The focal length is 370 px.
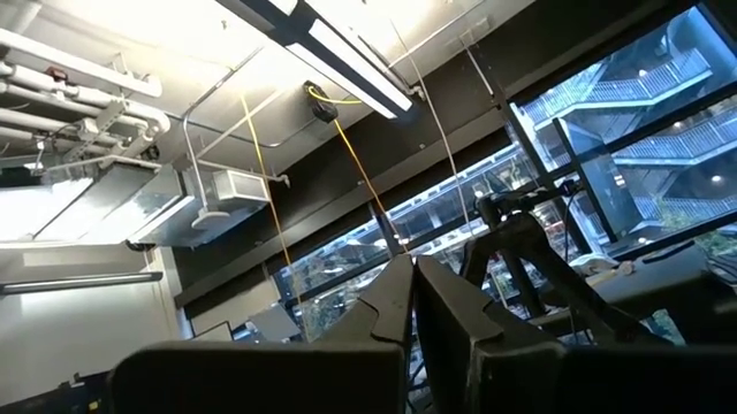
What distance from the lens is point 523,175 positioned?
2.905 metres

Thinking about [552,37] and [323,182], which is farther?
[323,182]

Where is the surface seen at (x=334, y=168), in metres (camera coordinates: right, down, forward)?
(-0.337, -0.388, 3.384)

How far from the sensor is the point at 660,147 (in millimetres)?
2667

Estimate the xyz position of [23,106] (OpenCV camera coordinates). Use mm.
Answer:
(-1876, -566, 1991)

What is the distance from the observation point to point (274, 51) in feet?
7.751

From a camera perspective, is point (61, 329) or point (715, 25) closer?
point (715, 25)

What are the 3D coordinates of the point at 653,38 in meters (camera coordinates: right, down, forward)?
(1.988, -1.221, 2.602)

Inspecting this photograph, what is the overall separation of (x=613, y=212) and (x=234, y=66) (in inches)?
112.12

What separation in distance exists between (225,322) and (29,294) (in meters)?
1.655

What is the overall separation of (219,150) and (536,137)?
2529 mm

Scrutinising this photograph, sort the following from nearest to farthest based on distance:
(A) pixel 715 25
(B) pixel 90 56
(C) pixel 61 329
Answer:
(B) pixel 90 56
(A) pixel 715 25
(C) pixel 61 329

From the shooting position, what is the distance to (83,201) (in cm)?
280.4

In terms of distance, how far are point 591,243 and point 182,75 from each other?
297.9cm

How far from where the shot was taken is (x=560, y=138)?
2.746 meters

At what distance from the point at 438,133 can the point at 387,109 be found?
78.0 centimetres

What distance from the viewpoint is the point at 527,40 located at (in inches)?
107.18

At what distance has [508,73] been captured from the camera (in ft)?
9.069

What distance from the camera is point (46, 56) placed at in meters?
1.722

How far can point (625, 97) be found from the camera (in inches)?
105.39

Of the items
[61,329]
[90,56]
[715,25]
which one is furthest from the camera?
[61,329]

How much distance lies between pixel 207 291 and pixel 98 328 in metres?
0.996
